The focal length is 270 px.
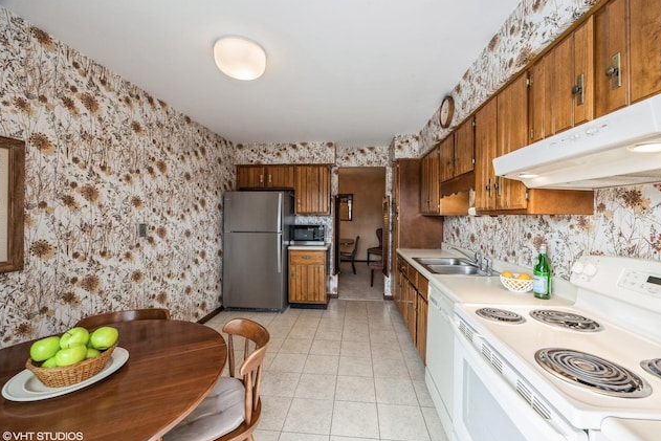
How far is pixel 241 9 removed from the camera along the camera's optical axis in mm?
1449

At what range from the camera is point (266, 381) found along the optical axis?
84.5 inches

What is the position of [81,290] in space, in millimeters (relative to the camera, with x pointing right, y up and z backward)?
(-1700, -479, -1838)

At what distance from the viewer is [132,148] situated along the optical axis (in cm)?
226

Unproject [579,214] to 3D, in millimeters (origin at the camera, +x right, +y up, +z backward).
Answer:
(1274, 32, -1365)

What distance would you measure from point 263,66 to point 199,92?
1.02m

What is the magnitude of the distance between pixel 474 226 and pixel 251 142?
327 cm

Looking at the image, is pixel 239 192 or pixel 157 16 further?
pixel 239 192

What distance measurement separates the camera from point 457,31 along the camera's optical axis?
63.5 inches

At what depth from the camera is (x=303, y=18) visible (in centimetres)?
151

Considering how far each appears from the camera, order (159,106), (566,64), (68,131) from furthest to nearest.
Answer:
(159,106) → (68,131) → (566,64)

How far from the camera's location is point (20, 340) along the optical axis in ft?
4.95

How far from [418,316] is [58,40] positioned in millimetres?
3266

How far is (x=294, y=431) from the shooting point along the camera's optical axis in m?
1.65

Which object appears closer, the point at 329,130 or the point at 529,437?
the point at 529,437

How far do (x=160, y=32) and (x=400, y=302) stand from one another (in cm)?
329

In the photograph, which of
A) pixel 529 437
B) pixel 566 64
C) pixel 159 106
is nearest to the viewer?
pixel 529 437

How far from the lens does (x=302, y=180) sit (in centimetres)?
404

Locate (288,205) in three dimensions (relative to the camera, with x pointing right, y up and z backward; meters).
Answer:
(-0.61, 0.21, -3.90)

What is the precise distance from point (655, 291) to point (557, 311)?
0.37 metres

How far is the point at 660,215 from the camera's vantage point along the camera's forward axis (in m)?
1.04

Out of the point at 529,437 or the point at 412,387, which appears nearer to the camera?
the point at 529,437

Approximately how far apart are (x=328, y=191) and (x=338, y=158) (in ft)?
2.30
